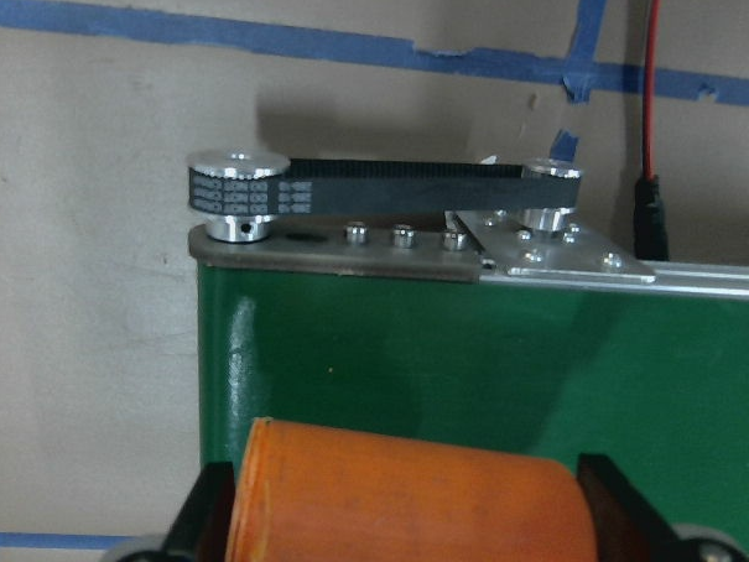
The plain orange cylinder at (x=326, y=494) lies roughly 1.5 inches from the fingertips.
